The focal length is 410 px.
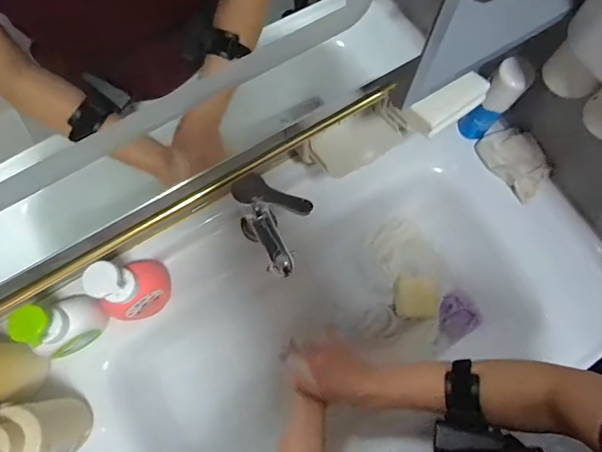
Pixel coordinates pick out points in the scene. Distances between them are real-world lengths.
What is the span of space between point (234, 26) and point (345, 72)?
25.9cm

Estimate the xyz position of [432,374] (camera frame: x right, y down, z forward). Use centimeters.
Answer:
(15.3, 17.4, 47.9)

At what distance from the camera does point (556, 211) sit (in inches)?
26.52

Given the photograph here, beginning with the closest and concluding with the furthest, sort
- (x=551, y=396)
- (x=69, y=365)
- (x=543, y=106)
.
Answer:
(x=551, y=396), (x=69, y=365), (x=543, y=106)

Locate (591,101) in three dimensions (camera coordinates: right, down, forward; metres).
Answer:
(0.341, -0.145, 0.479)

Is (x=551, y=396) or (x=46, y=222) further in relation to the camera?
(x=46, y=222)

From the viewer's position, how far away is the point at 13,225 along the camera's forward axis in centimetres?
65.6

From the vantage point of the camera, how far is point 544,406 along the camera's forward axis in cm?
42.4

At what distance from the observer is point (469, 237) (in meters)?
0.71

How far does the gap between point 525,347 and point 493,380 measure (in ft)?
0.86

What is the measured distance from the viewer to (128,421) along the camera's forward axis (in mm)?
599

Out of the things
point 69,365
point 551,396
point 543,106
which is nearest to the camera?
point 551,396

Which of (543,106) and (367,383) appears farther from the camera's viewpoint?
(543,106)

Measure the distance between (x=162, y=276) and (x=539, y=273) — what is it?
60.1cm

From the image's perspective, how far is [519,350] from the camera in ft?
2.19

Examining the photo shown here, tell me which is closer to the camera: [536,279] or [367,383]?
[367,383]

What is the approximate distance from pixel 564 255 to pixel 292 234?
0.45 m

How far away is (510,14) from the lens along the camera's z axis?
49.4 centimetres

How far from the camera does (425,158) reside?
2.315 feet

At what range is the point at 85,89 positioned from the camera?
0.57m

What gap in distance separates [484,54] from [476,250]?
1.065 ft

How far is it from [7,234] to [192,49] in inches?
16.35

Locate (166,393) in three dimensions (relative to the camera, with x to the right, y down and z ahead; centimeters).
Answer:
(-20.7, 25.7, 62.9)
